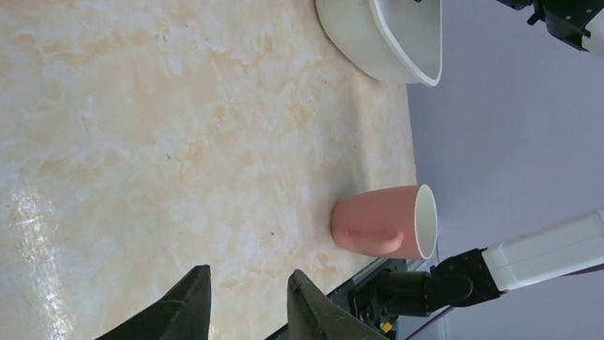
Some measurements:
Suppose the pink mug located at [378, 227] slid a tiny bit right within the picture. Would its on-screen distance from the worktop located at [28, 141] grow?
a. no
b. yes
b
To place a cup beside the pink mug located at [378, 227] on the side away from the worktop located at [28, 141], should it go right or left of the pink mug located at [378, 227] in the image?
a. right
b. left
a
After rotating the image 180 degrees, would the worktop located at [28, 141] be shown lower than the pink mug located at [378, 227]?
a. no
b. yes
b
